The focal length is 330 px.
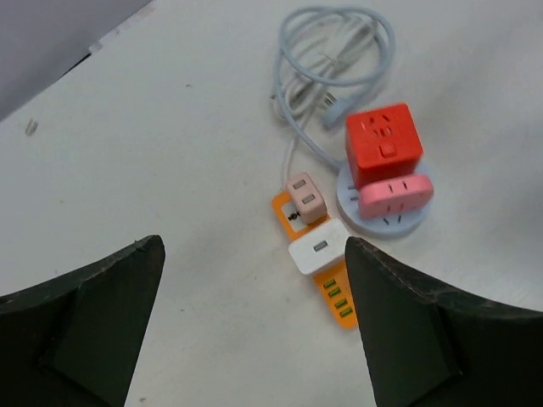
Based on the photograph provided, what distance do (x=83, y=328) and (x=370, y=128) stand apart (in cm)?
29.1

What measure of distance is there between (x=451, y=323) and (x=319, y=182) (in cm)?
34.3

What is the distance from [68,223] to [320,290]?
35.4 cm

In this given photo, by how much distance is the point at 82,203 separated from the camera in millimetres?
461

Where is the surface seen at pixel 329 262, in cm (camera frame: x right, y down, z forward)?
(5.6, 4.9, 29.2)

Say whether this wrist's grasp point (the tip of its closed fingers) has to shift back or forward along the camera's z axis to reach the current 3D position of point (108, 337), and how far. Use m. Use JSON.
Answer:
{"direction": "back", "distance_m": 0.050}

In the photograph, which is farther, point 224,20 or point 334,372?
point 224,20

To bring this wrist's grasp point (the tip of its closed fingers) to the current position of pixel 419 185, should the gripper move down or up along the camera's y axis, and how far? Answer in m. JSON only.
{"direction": "up", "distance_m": 0.036}

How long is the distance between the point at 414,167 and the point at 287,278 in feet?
0.58

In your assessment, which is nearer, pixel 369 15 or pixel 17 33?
pixel 369 15

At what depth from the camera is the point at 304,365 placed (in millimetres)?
350

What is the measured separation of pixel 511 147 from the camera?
36.8 cm

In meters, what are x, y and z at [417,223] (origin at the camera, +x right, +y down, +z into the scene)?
(0.157, 0.017, 0.341)

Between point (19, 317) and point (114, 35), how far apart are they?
0.60 meters

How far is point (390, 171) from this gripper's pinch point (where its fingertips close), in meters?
0.21

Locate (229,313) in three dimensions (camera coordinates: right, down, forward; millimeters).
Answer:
(-41, 122, 380)

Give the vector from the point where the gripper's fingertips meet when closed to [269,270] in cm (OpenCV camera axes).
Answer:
(1.0, 5.6, 23.5)

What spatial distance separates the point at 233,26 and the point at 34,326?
1.695ft

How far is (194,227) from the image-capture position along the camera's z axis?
1.371ft

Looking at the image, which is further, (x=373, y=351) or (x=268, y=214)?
(x=268, y=214)

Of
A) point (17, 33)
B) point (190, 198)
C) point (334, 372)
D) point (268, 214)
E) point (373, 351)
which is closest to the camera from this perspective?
point (373, 351)

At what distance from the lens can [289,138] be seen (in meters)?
0.42

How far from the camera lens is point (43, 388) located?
0.242ft

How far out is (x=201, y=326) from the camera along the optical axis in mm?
382

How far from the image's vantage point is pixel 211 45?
492 millimetres

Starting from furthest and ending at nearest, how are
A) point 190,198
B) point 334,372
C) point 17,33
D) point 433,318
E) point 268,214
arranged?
point 17,33 → point 190,198 → point 268,214 → point 334,372 → point 433,318

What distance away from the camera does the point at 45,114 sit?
1.711ft
